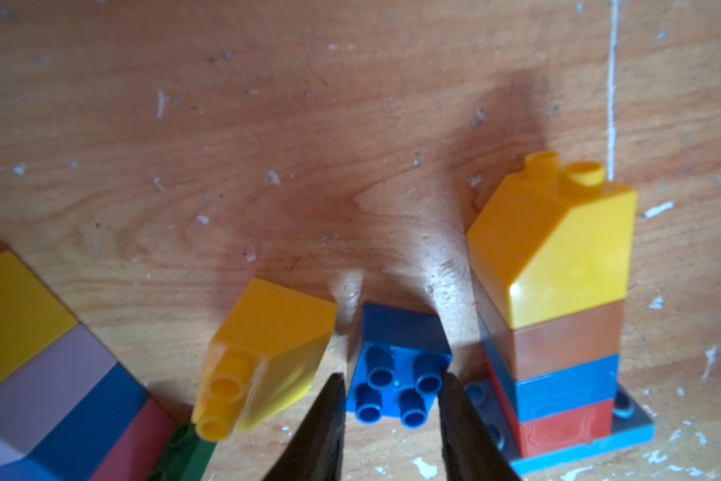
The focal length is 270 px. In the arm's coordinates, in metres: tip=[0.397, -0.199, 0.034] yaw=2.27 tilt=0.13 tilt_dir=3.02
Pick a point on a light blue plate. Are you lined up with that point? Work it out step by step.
Light blue plate: pixel (581, 449)
Spot straight below the gripper: (388, 385)
Error right in the image ≈ 0.069 m
Error up in the image ≈ -0.021 m
Image right, in the arm's axes = (cos(yaw), sin(yaw)) = (cos(2.27), sin(2.27)) = (-0.644, 0.765)
Image up, in the arm's axes = (-sin(yaw), cos(yaw)) = (-0.765, -0.644)
Move = error right × image right + error up × image up = 0.069 × (-0.644, 0.765) + (-0.021) × (-0.765, -0.644) = (-0.028, 0.066) m
Goal = tip + move = (0.397, -0.199) + (-0.028, 0.066) = (0.369, -0.133) m
Length of the move = √((-0.028)² + 0.066²) = 0.072 m
Lined up (within 0.02 m)? 0.072 ≥ 0.02, so no
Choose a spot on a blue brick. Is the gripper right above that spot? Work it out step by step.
Blue brick: pixel (399, 333)
Spot straight below the gripper: (388, 385)
Error right in the image ≈ 0.005 m
Error up in the image ≈ 0.018 m
Image right, in the arm's axes = (cos(yaw), sin(yaw)) = (cos(2.27), sin(2.27)) = (-0.644, 0.765)
Image up, in the arm's axes = (-sin(yaw), cos(yaw)) = (-0.765, -0.644)
Move = error right × image right + error up × image up = 0.005 × (-0.644, 0.765) + 0.018 × (-0.765, -0.644) = (-0.017, -0.008) m
Goal = tip + move = (0.397, -0.199) + (-0.017, -0.008) = (0.380, -0.207) m
Length of the move = √((-0.017)² + (-0.008)²) = 0.019 m
Lined up (within 0.02 m)? 0.019 < 0.02, so yes
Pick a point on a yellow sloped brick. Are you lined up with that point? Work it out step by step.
Yellow sloped brick: pixel (271, 333)
Spot straight below the gripper: (388, 385)
Error right in the image ≈ -0.034 m
Error up in the image ≈ 0.028 m
Image right, in the arm's axes = (cos(yaw), sin(yaw)) = (cos(2.27), sin(2.27)) = (-0.644, 0.765)
Image up, in the arm's axes = (-sin(yaw), cos(yaw)) = (-0.765, -0.644)
Move = error right × image right + error up × image up = -0.034 × (-0.644, 0.765) + 0.028 × (-0.765, -0.644) = (0.000, -0.044) m
Goal = tip + move = (0.397, -0.199) + (0.000, -0.044) = (0.397, -0.243) m
Length of the move = √(0.000² + (-0.044)²) = 0.044 m
Lined up (within 0.02 m)? 0.044 ≥ 0.02, so no
